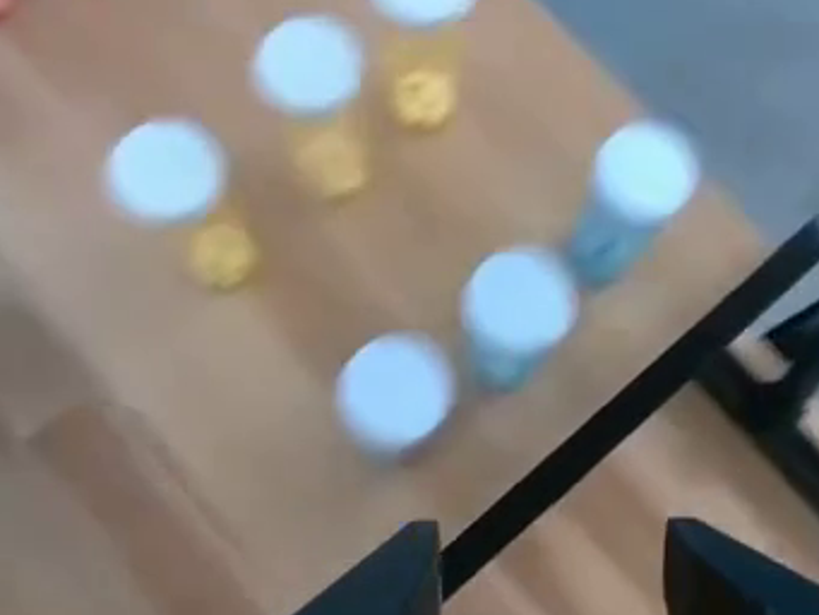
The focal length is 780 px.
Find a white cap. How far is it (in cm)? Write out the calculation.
Position in the image: (308, 66)
Edges: (253, 66), (361, 66)
Size in the image = 361 − 253 = 108 px
Actual size ≈ 2.7 cm
Depth = focal length × actual size ÷ size in the image = 780 × 2.7 ÷ 108 = 19.5 cm
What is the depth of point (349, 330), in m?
0.251
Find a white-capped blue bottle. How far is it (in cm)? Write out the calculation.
Position in the image: (644, 162)
Edges: (593, 175), (657, 229)
Size in the image = √((657 − 593)² + (229 − 175)²) = 84 px
Actual size ≈ 2.2 cm
Depth = focal length × actual size ÷ size in the image = 780 × 2.2 ÷ 84 = 20.4 cm
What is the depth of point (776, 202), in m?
1.366
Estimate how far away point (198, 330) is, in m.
0.248
